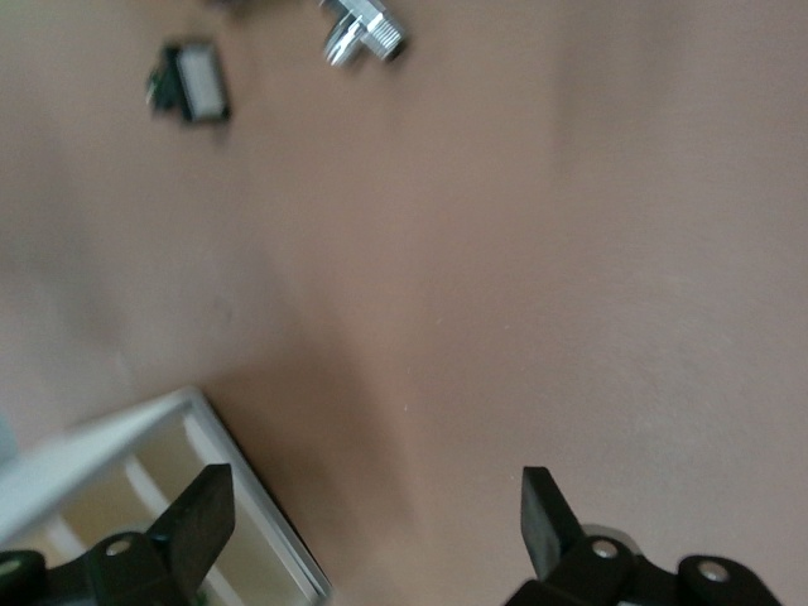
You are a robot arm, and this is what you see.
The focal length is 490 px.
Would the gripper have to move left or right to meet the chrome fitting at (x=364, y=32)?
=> left
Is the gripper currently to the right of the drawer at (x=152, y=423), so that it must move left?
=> yes
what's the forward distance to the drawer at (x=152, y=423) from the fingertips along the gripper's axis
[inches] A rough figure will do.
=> 10
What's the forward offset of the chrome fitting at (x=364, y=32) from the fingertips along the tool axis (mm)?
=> 116
